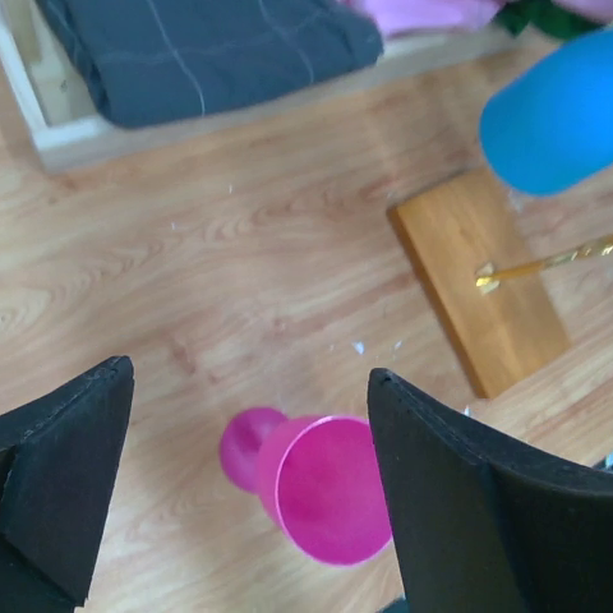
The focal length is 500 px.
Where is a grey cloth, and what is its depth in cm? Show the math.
Position in the image: (157, 60)
Edges: (74, 63), (370, 63)
Apparent span = 370 - 74 = 296 px
Physical span ≈ 24.7 cm
Depth = focal length * physical span / apparent span = 500 * 24.7 / 296 = 41.7 cm
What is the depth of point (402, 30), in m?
0.466
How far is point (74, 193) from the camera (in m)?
0.426
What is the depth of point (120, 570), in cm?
40.0
